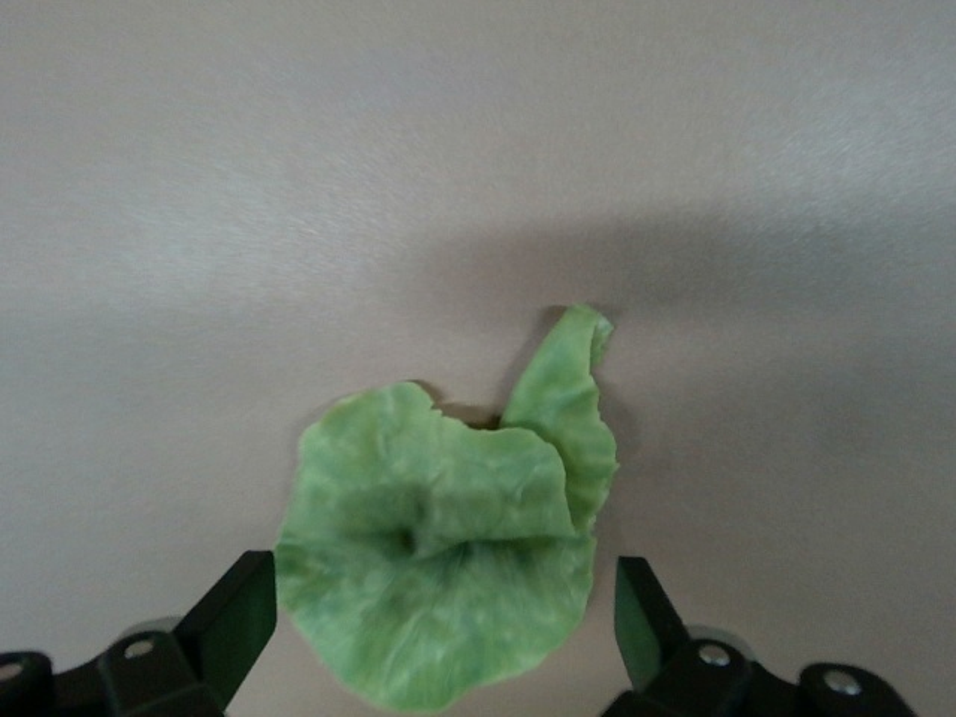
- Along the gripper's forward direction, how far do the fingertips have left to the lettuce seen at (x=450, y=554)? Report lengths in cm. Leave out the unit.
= 2.8
